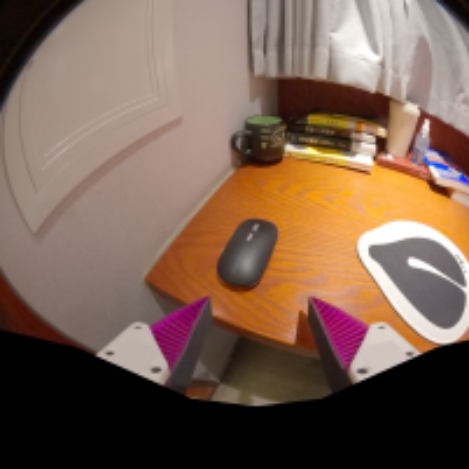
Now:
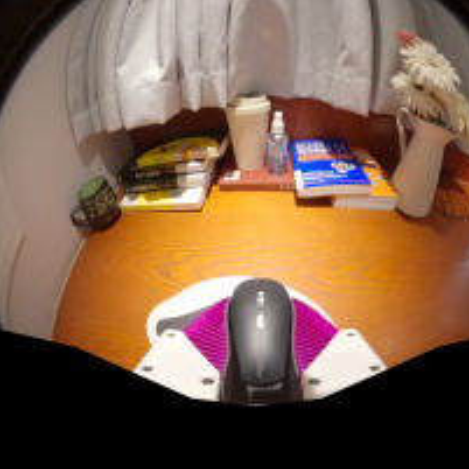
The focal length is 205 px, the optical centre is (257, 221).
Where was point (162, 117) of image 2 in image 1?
[373, 89]
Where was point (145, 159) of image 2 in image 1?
[317, 118]
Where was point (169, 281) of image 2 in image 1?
[365, 216]
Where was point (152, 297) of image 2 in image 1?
[353, 227]
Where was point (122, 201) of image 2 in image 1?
[287, 146]
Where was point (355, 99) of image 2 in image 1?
[468, 127]
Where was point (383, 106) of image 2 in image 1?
out of view
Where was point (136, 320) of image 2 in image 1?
[340, 246]
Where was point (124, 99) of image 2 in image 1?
[341, 59]
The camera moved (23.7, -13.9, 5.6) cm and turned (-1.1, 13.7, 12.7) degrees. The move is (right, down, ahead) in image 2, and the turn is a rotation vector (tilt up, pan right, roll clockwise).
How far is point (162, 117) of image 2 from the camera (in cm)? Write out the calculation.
In image 1: (373, 89)
Lens distortion: too large to triangulate
Depth ≈ 25.8 cm
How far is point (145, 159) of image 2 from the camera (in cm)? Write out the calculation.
In image 1: (317, 118)
Lens distortion: too large to triangulate
Depth ≈ 40.4 cm
